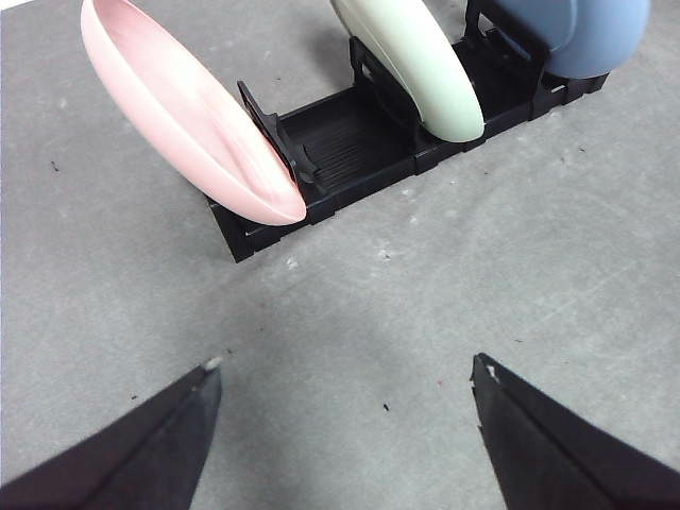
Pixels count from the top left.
Operator: What depth does the camera see pixel (x=408, y=152) at (meters)? Tell me briefly.
Robot: The z-distance from the camera to pixel (x=408, y=152) is 0.428 meters.
Operator: How far is pixel (x=181, y=94) from pixel (x=566, y=65) (meters)? Tell me briefly.
Robot: A string stretched from pixel (x=181, y=94) to pixel (x=566, y=65) would measure 0.318 meters.
Operator: Is pixel (x=566, y=65) at less than 0.26 meters from the camera? Answer yes or no.
Robot: No
Operator: What's the depth of pixel (x=598, y=51) in this frame (meters)? Tell me briefly.
Robot: Pixel (x=598, y=51) sits 0.391 meters from the camera.
Operator: Which is the more faraway one, pixel (x=181, y=94) or pixel (x=634, y=79)? Tell me briefly.
Robot: From the camera's viewpoint, the farther of pixel (x=181, y=94) and pixel (x=634, y=79) is pixel (x=634, y=79).
Operator: Report the depth value at pixel (x=233, y=301). Use meters. Tell me briefly.
Robot: Pixel (x=233, y=301) has a depth from the camera of 0.382 meters.
Operator: Range to pixel (x=599, y=206) (meters)? Tell me briefly.
Robot: From the lens, pixel (x=599, y=206) is about 0.417 meters away.
